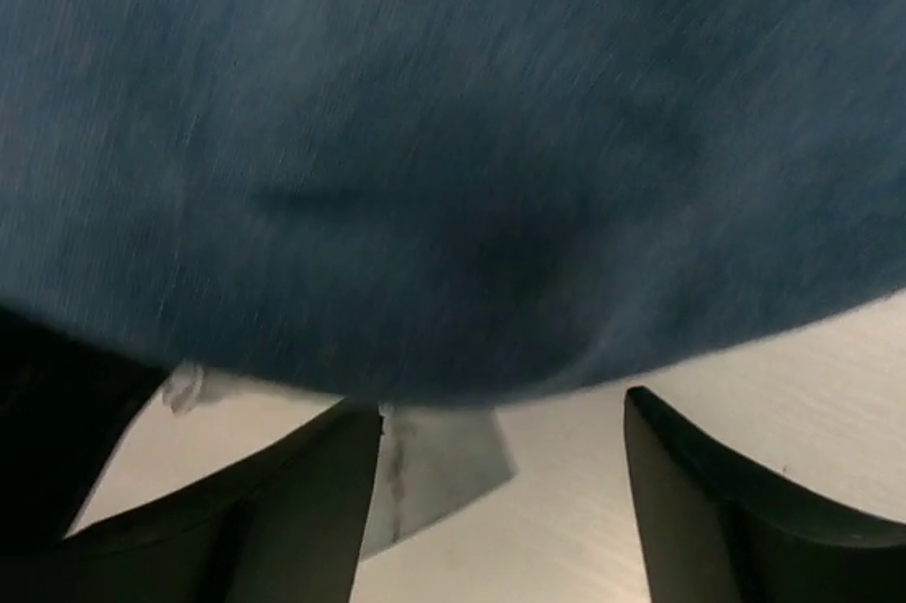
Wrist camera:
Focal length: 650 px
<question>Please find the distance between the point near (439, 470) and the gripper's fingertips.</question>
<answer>3.7 inches.</answer>
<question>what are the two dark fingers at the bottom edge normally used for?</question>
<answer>gripping and picking things up</answer>
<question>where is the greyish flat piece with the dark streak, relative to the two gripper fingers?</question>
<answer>it's on the pale surface, between the two fingers and next to the left one.</answer>
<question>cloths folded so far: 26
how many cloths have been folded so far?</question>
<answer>26 cloths have been folded so far.</answer>
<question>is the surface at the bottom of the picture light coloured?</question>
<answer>yes, it's a pale, off-white surface.</answer>
